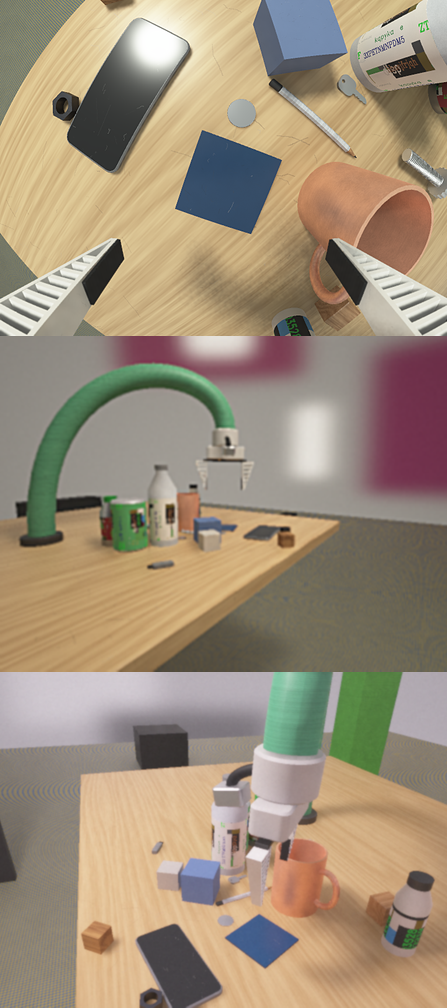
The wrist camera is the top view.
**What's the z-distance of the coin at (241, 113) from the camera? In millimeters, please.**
201 millimeters or so.

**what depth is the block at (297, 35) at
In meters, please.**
0.141 meters.

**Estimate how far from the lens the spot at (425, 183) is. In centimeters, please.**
The depth is 22.2 centimeters.

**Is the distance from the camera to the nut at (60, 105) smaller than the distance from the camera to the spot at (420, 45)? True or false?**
False

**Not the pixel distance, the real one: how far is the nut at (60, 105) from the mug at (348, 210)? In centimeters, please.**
That's roughly 26.9 centimeters.

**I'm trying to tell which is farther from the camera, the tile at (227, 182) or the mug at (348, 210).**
The tile is further.

